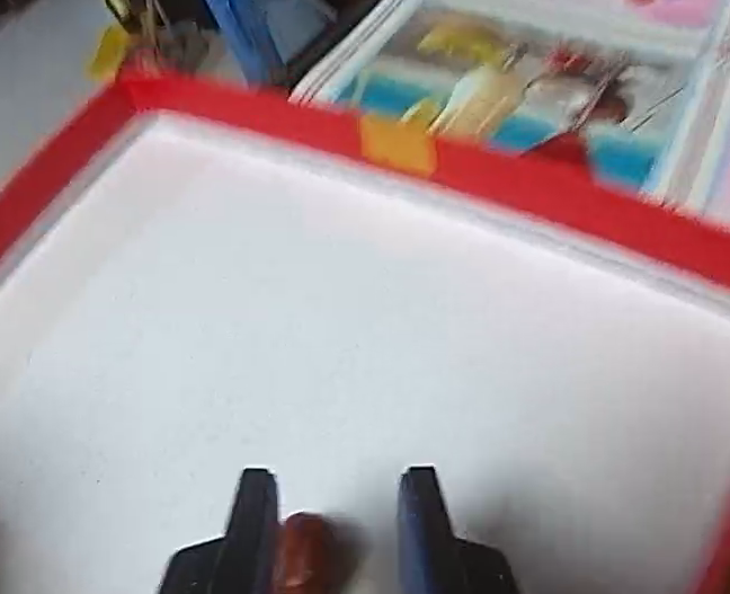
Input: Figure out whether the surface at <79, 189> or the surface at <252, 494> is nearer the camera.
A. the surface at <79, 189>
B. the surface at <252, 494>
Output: B.
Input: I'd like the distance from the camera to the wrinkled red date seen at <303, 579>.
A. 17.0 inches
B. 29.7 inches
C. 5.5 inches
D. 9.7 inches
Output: C.
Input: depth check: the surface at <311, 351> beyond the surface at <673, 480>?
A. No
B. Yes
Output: B.
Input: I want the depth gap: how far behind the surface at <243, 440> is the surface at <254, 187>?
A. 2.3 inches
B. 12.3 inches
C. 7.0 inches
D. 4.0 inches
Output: A.
